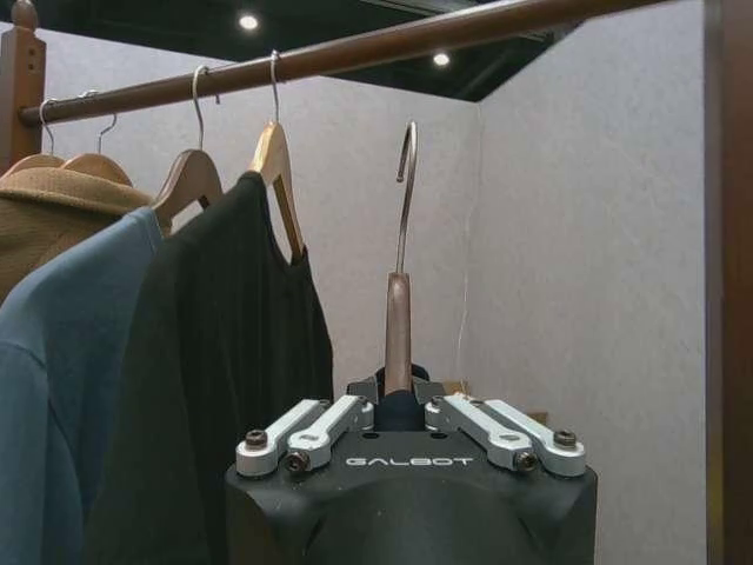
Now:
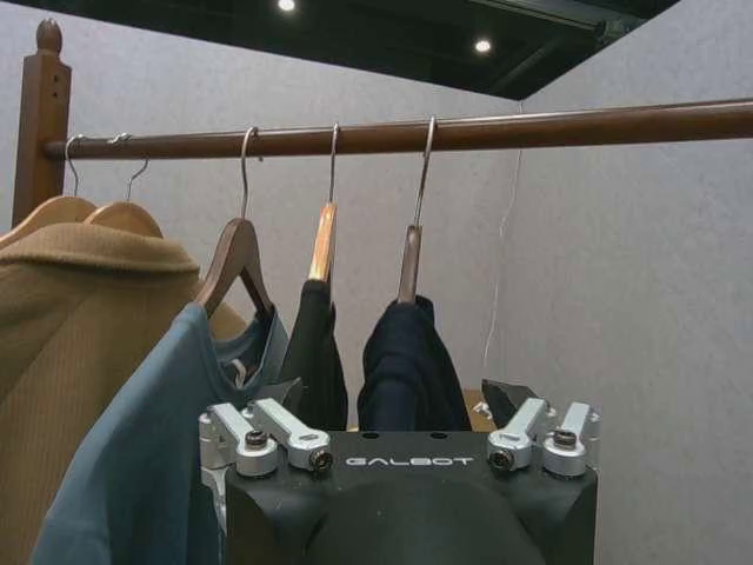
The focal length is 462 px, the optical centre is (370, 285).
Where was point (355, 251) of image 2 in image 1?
[327, 252]
